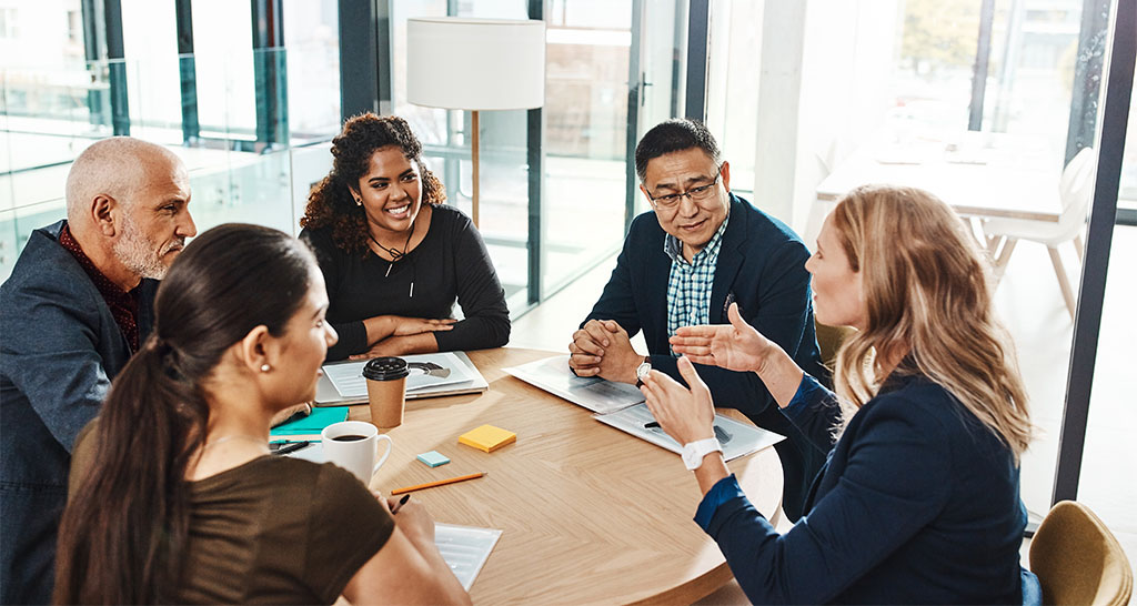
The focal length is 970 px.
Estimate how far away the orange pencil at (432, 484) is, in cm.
173.6
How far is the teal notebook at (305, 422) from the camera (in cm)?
196.2
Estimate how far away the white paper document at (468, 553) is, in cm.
151.6
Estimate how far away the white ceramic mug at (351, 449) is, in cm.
163.4
